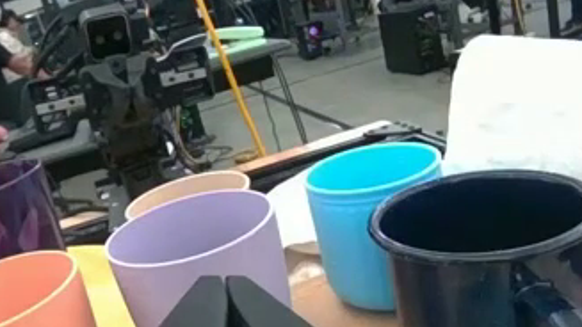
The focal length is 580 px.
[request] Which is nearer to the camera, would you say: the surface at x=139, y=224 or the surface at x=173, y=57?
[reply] The surface at x=139, y=224 is closer.
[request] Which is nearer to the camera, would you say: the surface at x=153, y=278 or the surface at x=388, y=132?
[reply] The surface at x=153, y=278 is closer.
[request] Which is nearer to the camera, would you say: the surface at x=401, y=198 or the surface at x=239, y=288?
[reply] The surface at x=239, y=288 is closer.
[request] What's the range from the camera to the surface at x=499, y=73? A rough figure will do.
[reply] Roughly 40cm from the viewpoint.
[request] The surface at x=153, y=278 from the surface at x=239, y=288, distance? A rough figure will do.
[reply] Close to 13cm.
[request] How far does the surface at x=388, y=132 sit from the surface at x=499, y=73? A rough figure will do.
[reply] That's roughly 49cm.
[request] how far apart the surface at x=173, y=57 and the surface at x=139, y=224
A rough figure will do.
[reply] 34cm
